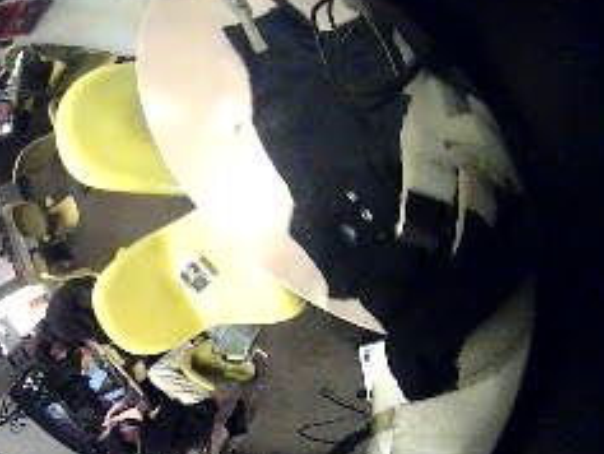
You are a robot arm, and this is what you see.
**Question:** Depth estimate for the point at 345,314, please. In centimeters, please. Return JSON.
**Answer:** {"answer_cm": 29.6}

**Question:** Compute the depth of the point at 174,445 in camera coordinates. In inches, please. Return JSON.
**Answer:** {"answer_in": 16.9}

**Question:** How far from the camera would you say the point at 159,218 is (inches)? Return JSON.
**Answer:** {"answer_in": 46.4}

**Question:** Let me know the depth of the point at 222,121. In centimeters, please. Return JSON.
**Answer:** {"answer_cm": 25.9}

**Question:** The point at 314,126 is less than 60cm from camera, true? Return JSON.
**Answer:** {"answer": true}

